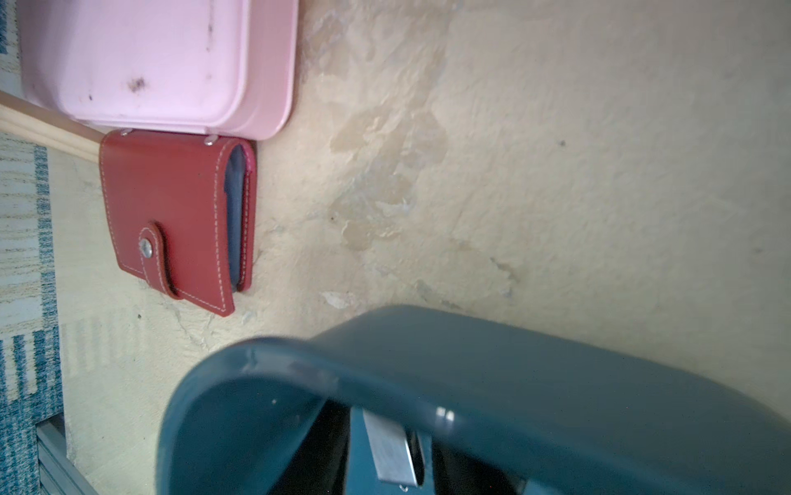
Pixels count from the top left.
fingertip distance (the red case at x=163, y=172) - 15 cm
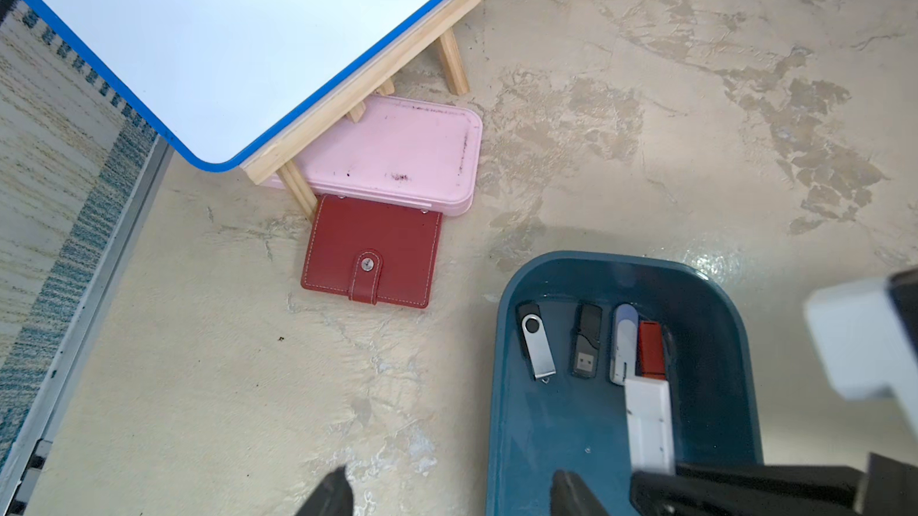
fingertip distance (the red flash drive at x=649, y=328) - 26 cm
